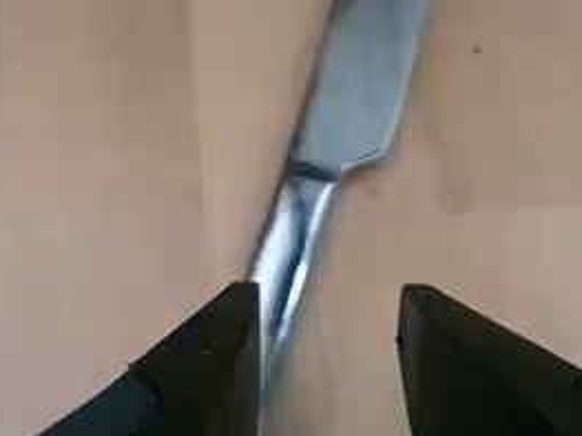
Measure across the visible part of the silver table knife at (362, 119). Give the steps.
True size ≈ 2.0 cm
Opposite edges: (305, 102), (396, 130)
Apparent size = sqrt((396 - 305)^2 + (130 - 102)^2) = 95 px
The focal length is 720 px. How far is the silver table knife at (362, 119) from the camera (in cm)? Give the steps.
Distance = focal length * true size / apparent size = 720 * 2.0 / 95 = 15.2 cm
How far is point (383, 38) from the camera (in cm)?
15.7
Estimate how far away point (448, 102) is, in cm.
15.2
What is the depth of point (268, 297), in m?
0.129
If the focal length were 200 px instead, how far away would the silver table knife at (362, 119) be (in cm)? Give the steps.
Distance = focal length * true size / apparent size = 200 * 2.0 / 95 = 4.2 cm
